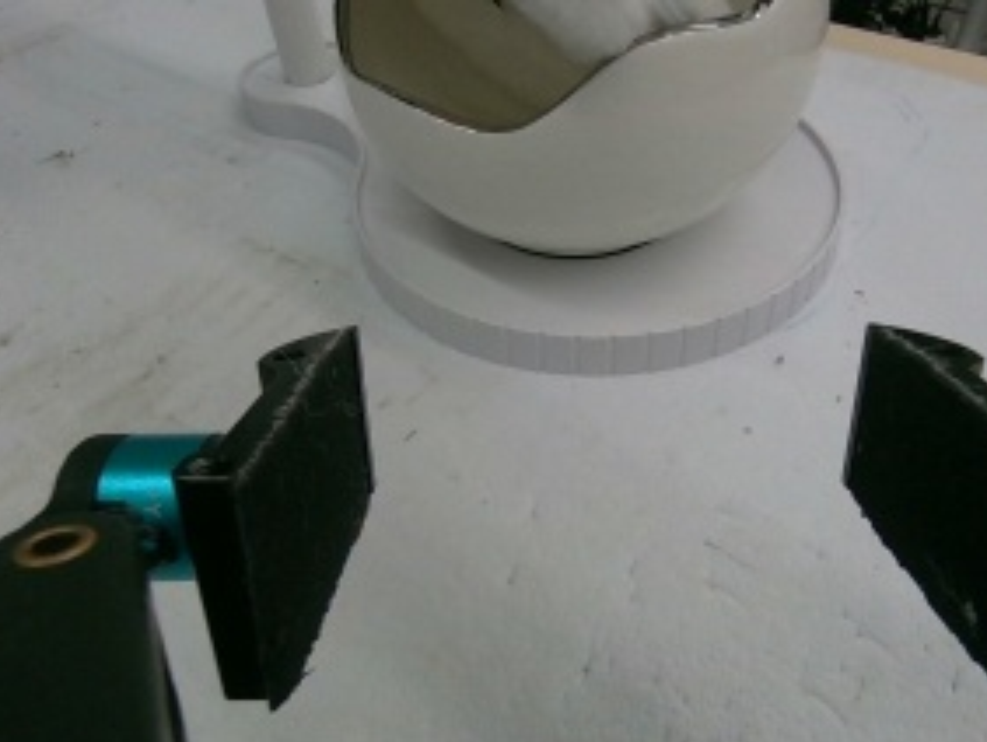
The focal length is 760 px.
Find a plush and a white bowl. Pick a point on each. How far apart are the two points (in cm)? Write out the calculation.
Plush: at (593, 40), depth ≈ 16.0 cm
White bowl: at (579, 159), depth ≈ 17.9 cm
Gap across the image ≈ 1.9 cm
Depth gap = 17.9 - 16.0 = 1.9 cm
Total distance = sqrt(gap across the image^2 + depth gap^2) = sqrt(1.9^2 + 1.9^2) = 2.7 cm
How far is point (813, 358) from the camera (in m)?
0.221
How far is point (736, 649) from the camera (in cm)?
16.6
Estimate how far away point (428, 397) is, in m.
0.217
